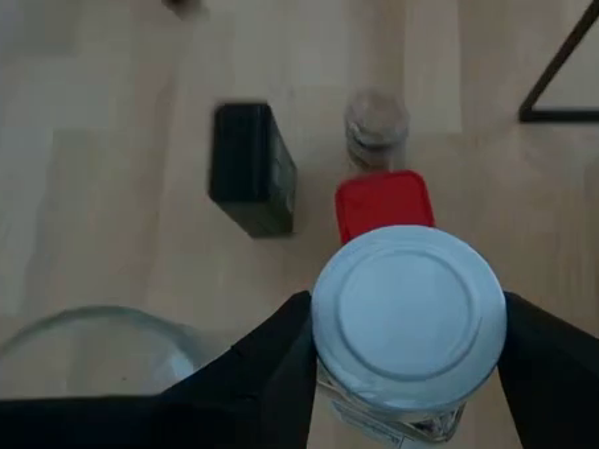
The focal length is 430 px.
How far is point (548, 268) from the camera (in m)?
0.29
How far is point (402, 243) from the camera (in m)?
0.10
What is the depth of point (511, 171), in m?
0.31
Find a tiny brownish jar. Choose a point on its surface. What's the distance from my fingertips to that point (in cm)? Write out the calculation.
Where the fingertips would meet: pixel (407, 314), depth ~ 10.9 cm
Tiny brownish jar: pixel (376, 126), depth ~ 26.0 cm
Ahead = object depth - fingertip depth = 26.0 - 10.9 = 15.1 cm
Right of the fingertips ~ -0.4 cm
Down from the fingertips ~ -8.7 cm
Straight-line distance = sqrt(ahead**2 + right**2 + down**2) = sqrt(15.1**2 + (-0.4)**2 + (-8.7)**2) = 17.4 cm
